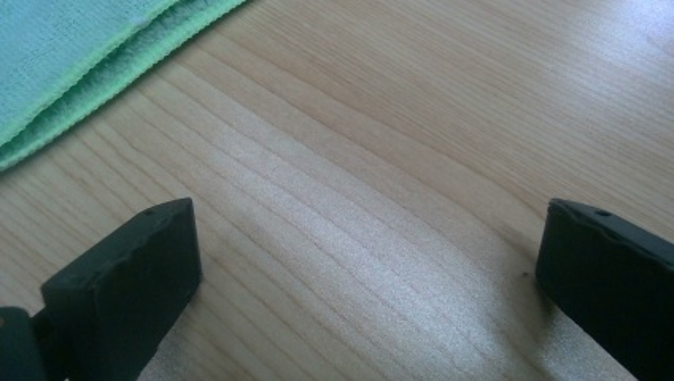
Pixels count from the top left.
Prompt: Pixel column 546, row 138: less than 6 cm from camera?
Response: No

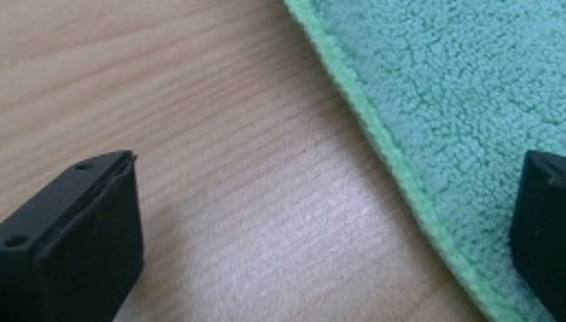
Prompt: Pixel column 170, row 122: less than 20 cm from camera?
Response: Yes

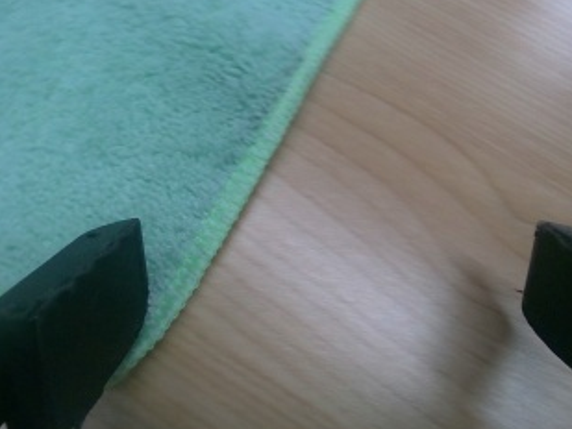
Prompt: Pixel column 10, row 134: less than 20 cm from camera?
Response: Yes

